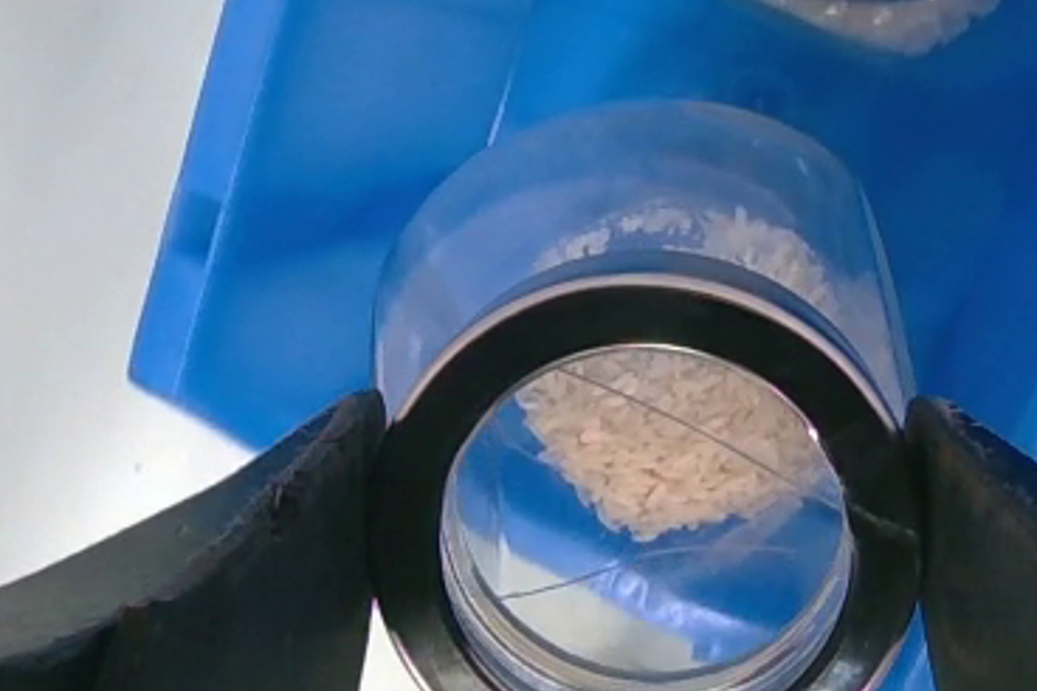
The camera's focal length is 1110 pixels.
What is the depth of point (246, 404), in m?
0.21
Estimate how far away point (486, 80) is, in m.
0.27
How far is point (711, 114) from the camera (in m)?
0.18
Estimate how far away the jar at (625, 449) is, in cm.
12.9
